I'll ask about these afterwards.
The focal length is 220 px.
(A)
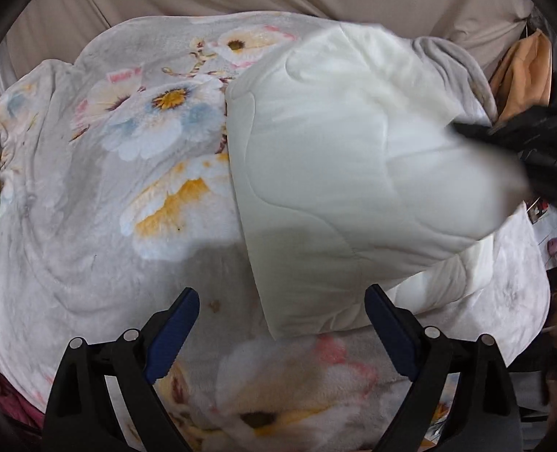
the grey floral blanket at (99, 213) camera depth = 21.9 cm
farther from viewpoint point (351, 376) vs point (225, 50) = Point (225, 50)
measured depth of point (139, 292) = 19.5 cm
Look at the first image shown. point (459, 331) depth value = 20.0 cm
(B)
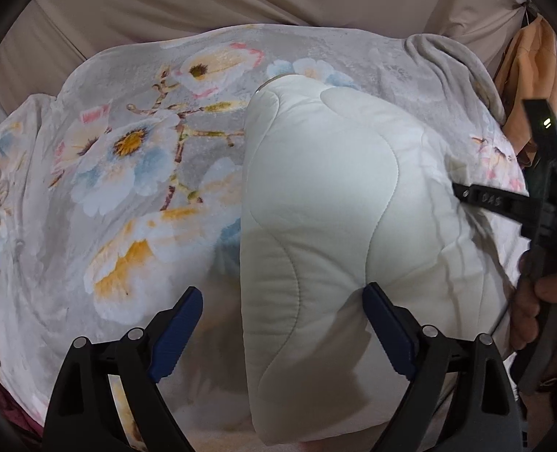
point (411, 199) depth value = 12.5 cm
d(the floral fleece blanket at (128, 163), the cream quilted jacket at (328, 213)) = 31.0 cm
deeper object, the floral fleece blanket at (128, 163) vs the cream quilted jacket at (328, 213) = The floral fleece blanket
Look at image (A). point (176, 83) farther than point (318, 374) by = 13.9 cm
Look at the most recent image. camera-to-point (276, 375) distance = 10.8 cm
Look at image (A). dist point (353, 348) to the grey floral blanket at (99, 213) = 33.5 cm
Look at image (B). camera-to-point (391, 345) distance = 7.4 cm
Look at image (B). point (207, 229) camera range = 23.5 cm
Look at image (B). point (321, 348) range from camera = 10.7 cm
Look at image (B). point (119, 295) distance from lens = 19.8 cm
